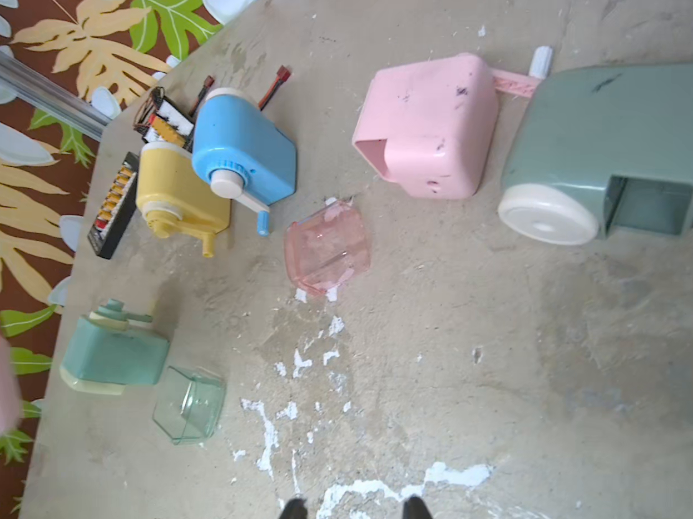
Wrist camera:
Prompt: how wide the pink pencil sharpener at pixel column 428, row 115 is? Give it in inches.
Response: 3.4in

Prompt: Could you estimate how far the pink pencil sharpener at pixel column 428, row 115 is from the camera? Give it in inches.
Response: 8.7in

